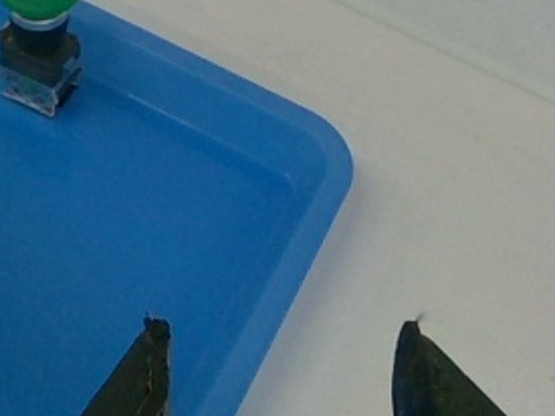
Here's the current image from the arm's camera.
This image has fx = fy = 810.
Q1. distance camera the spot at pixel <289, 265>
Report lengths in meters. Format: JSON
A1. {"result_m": 0.370}

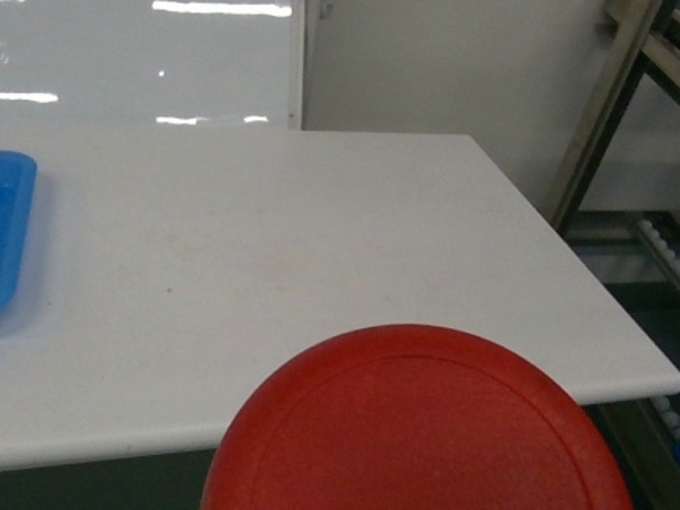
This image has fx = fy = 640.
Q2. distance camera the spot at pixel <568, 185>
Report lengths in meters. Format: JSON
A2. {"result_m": 1.320}

